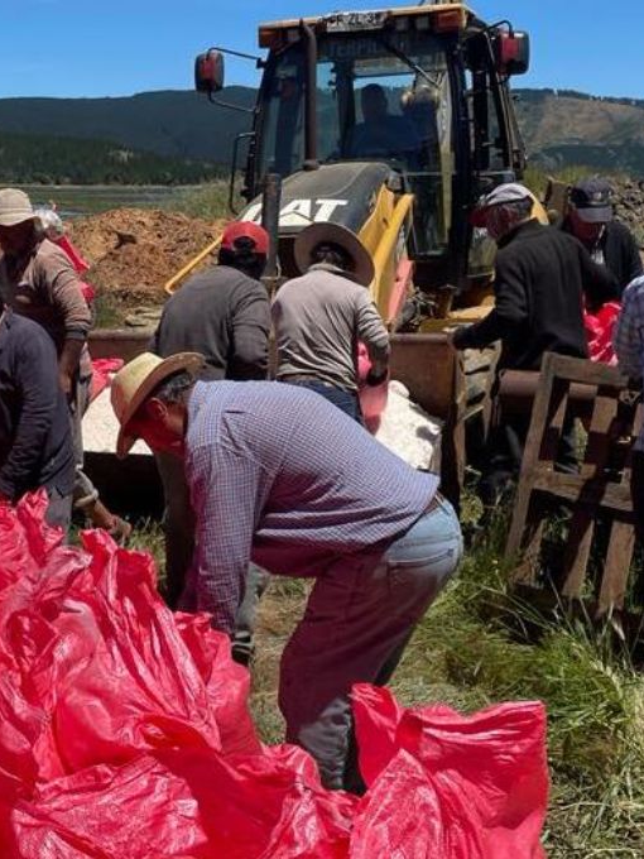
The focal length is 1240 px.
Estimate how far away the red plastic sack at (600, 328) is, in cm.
623.4
